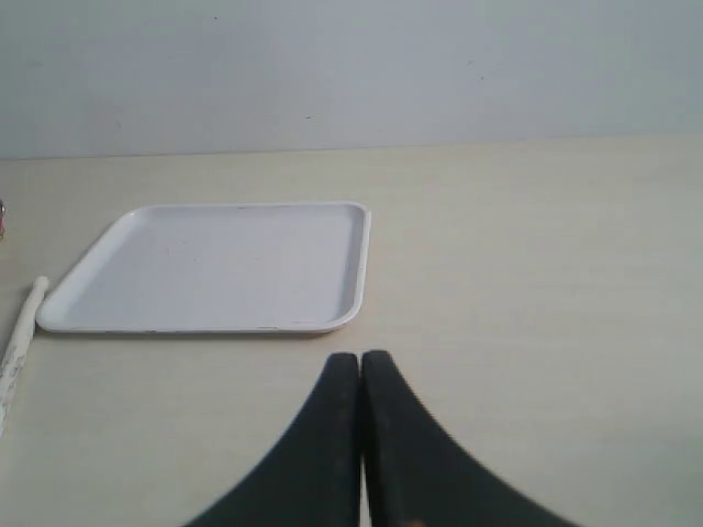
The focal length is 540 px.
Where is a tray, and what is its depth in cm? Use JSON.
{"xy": [214, 269], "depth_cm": 47.7}
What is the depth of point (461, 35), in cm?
59.3
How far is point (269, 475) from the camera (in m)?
0.073
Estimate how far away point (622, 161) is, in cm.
60.7
